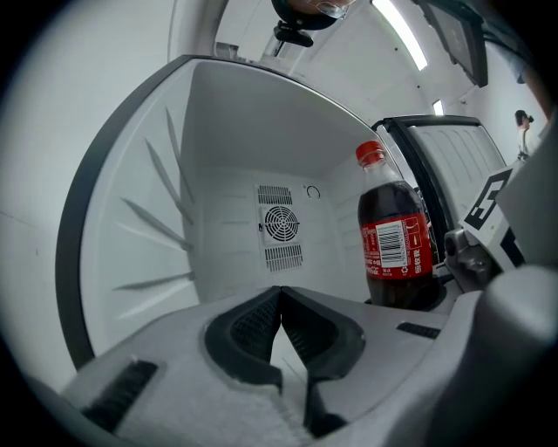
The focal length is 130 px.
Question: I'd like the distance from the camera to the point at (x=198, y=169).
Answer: 23.3 cm.

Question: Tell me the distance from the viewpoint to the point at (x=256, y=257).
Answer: 25.1 cm.

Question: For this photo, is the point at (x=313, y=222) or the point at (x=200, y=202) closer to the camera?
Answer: The point at (x=200, y=202).

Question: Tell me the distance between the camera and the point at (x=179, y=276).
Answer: 11.2 cm.

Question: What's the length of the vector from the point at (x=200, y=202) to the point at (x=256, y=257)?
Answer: 15.2 cm.

